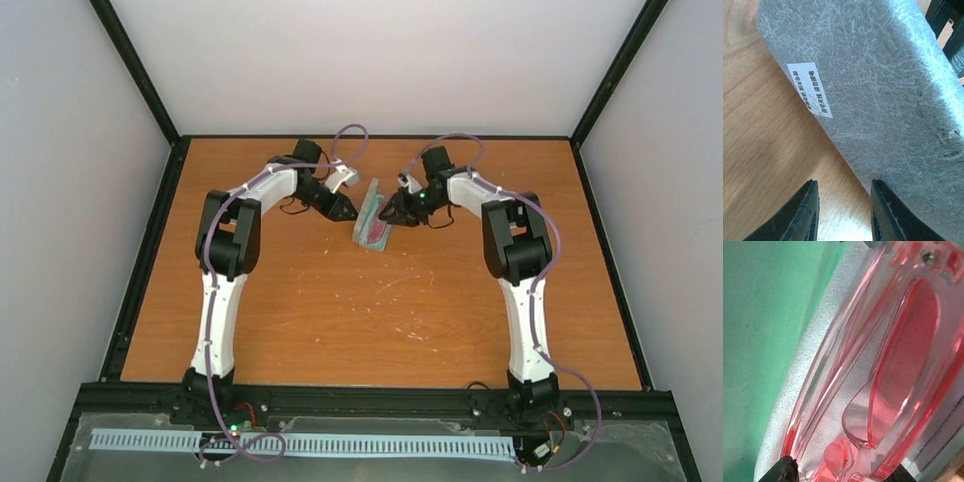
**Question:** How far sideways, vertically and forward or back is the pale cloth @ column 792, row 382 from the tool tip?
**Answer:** Should be 19 mm left, 14 mm up and 32 mm forward.

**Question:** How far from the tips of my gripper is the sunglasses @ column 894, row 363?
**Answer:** Distance is 39 mm.

